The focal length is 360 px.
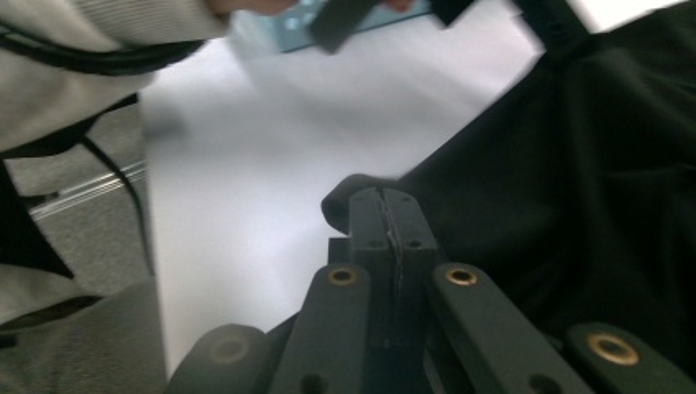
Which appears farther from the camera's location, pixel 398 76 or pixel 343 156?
pixel 398 76

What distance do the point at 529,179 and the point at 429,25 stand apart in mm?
192

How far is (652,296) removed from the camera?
0.140m

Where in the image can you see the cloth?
(573, 164)

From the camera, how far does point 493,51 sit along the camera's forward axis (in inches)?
10.93

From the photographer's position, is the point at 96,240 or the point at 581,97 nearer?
the point at 581,97

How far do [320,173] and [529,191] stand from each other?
0.112 m

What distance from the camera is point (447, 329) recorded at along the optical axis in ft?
0.209

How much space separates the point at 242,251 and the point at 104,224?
1156 millimetres

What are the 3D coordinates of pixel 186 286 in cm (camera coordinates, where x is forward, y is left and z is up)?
(16.9, 7.6, -4.3)

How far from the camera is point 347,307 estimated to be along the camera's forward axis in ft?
0.200

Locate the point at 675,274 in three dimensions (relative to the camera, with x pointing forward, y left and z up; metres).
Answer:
(0.147, -0.136, -0.032)

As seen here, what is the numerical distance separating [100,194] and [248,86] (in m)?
1.174

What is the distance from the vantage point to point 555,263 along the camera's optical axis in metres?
0.153

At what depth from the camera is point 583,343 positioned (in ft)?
0.177

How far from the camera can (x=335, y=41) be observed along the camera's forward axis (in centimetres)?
20.4

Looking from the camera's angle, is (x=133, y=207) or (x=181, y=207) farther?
(x=133, y=207)

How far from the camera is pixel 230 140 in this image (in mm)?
235
